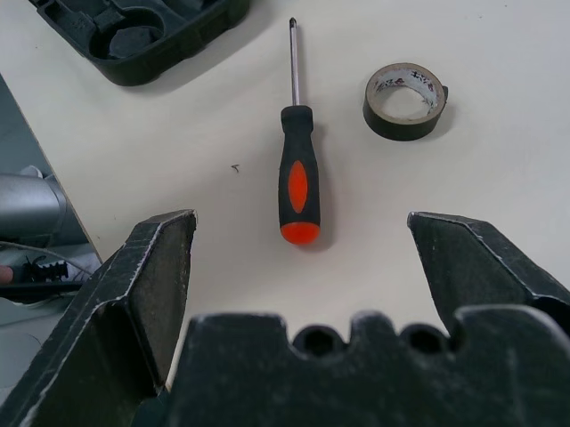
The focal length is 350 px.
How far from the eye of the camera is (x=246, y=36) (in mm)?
280

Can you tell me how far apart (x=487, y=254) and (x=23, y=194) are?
0.502 m

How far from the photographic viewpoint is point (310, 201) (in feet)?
0.656

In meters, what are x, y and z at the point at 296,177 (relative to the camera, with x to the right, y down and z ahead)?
(0.009, -0.020, 0.206)

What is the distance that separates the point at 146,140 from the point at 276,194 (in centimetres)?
10.5

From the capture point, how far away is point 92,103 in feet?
0.888

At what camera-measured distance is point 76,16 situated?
0.912 ft

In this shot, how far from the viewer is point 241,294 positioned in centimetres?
20.2

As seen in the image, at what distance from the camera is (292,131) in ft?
0.734

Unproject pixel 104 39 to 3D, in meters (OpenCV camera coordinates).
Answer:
(-0.140, -0.136, 0.276)

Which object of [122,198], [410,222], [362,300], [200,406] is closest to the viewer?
[200,406]

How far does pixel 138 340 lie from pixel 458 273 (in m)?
0.068

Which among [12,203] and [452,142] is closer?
[452,142]

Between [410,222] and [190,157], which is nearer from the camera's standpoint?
[410,222]

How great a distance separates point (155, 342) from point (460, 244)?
67mm

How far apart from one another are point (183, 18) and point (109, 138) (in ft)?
0.347

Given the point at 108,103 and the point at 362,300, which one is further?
the point at 108,103

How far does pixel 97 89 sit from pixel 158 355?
0.271 metres

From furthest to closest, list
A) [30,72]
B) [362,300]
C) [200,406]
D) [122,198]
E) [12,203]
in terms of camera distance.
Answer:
1. [12,203]
2. [30,72]
3. [122,198]
4. [362,300]
5. [200,406]

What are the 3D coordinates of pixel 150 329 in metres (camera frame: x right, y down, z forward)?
(-0.024, 0.022, 0.065)

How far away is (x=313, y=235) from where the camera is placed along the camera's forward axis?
0.198 m

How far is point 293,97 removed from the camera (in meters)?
0.249

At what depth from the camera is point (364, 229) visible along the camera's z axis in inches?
8.16
